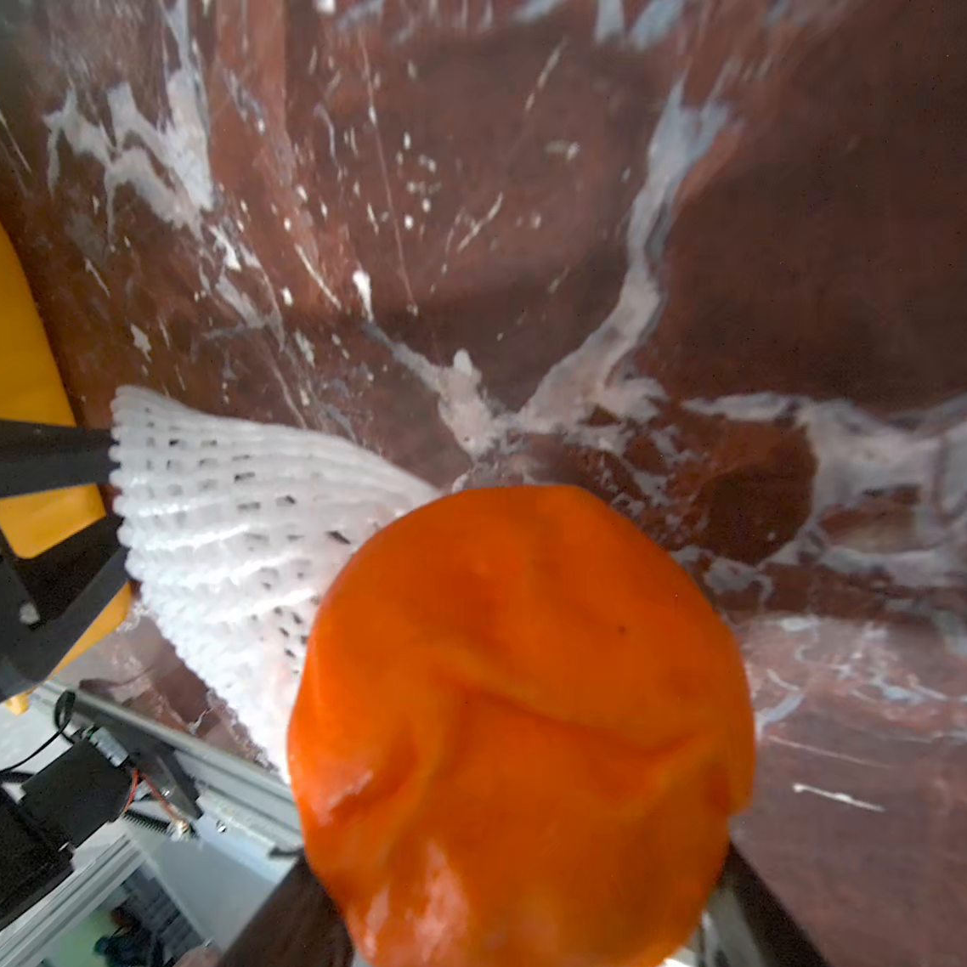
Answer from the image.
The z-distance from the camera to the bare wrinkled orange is 3 in.
